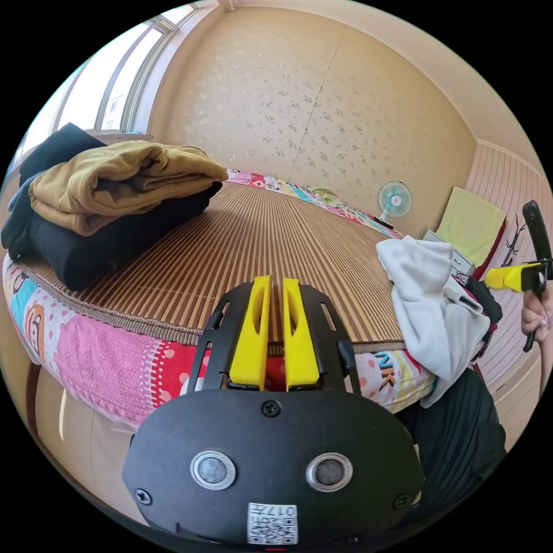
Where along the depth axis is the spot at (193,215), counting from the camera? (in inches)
Maybe 12 inches.
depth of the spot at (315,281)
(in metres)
About 0.24 metres.
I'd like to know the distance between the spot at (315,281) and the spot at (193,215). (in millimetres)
It comes to 279 millimetres.
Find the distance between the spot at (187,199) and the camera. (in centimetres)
25 centimetres or so.
